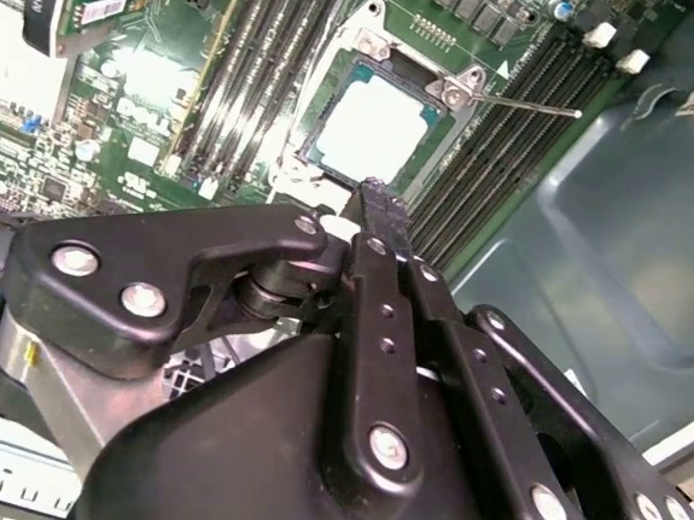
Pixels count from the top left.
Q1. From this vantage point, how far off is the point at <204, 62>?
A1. 216 mm

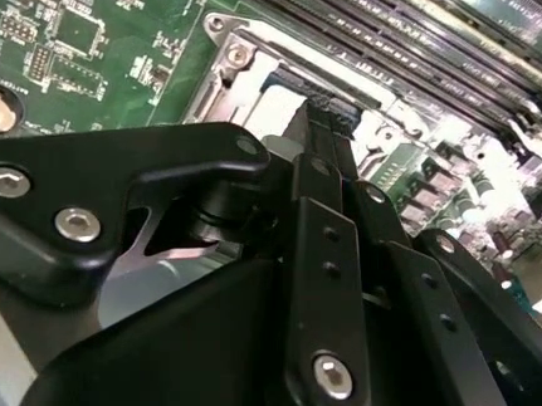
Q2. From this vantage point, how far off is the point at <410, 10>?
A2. 175 mm

